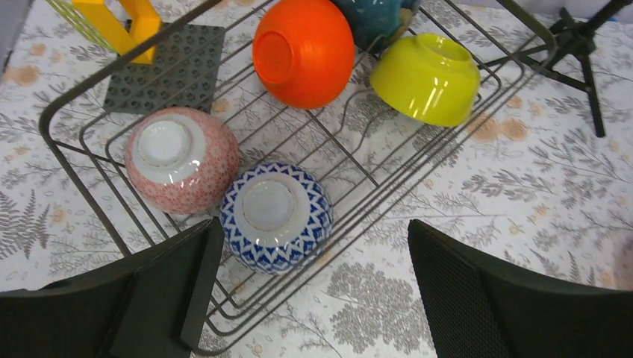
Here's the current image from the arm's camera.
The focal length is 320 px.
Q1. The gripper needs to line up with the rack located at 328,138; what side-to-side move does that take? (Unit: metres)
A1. Right by 0.014 m.

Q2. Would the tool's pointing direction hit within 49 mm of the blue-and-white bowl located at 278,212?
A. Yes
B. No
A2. B. No

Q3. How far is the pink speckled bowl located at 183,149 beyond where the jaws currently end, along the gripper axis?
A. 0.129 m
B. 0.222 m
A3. A. 0.129 m

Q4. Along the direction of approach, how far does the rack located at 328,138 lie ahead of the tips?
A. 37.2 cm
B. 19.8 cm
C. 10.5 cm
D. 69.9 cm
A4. B. 19.8 cm

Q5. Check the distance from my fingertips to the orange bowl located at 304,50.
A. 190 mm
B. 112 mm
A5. A. 190 mm

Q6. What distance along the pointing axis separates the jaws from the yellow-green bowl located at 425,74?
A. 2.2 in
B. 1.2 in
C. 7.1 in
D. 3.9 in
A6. C. 7.1 in

